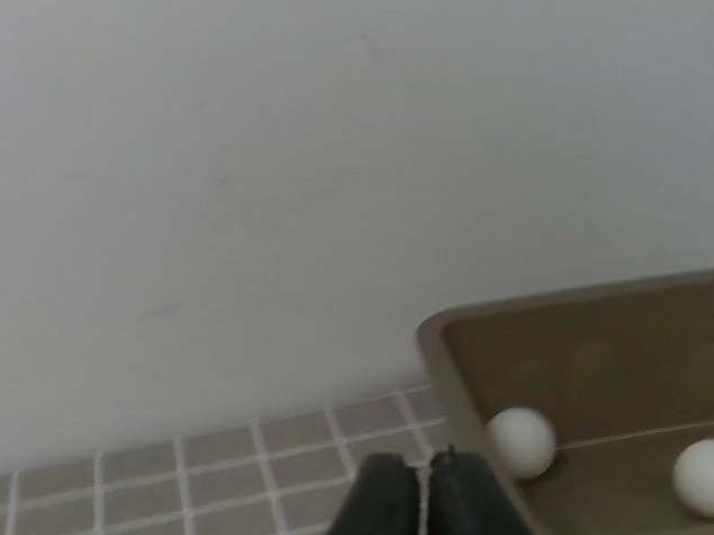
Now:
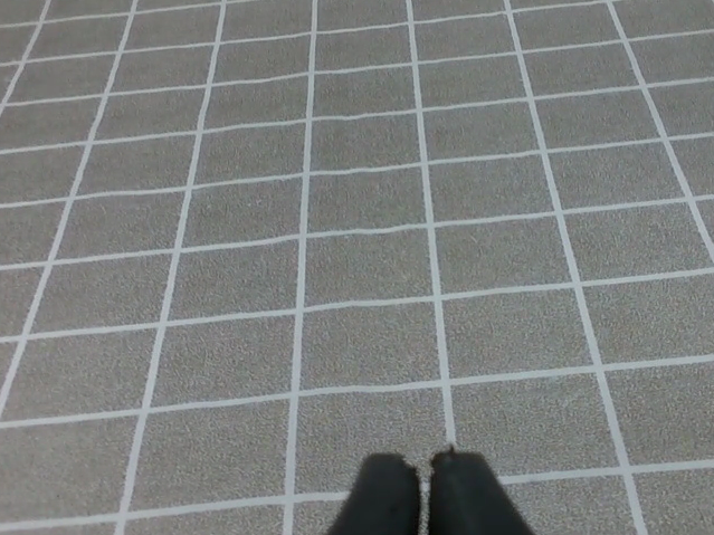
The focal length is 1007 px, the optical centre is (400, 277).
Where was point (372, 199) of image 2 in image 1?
out of view
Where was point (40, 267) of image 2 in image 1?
out of view
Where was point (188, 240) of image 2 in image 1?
out of view
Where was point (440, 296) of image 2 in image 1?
out of view
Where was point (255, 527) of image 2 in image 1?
out of view
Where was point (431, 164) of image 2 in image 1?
out of view
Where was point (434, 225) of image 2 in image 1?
out of view
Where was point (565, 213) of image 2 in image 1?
out of view
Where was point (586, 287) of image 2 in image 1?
out of view
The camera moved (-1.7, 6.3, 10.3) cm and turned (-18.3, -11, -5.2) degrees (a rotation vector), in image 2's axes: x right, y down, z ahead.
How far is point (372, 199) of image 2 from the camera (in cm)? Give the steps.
In image 1: out of view, so can't triangulate
Depth ≈ 39.0 cm
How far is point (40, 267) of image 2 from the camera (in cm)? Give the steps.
In image 1: out of view, so can't triangulate
Depth ≈ 37.4 cm
